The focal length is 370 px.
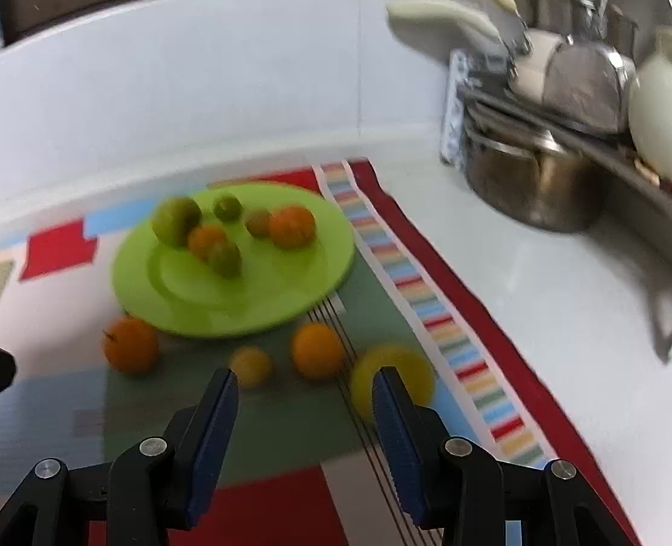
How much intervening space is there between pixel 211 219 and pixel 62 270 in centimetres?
17.5

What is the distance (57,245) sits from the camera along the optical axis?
1.116ft

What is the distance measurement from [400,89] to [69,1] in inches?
17.53

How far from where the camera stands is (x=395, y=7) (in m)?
0.34

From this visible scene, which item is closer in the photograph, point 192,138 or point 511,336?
point 511,336

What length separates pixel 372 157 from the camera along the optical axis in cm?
47.2

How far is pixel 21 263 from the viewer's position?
1.051 feet

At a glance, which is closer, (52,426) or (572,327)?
(52,426)

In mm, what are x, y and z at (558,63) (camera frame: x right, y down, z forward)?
(226, -206, 277)

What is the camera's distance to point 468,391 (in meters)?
0.23

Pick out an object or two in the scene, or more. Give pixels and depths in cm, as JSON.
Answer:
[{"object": "desk", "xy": [571, 295], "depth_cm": 30.3}]

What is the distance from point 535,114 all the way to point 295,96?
273mm

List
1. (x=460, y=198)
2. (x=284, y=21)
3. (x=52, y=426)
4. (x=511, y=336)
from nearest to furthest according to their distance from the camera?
(x=52, y=426)
(x=511, y=336)
(x=284, y=21)
(x=460, y=198)

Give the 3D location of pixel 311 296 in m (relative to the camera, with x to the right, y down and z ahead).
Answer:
(-0.017, 0.017, 0.269)

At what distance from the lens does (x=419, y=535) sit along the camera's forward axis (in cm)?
15.7

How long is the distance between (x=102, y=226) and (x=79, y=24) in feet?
0.78

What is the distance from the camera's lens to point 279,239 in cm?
32.3

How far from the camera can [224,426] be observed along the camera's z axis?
3.62 inches
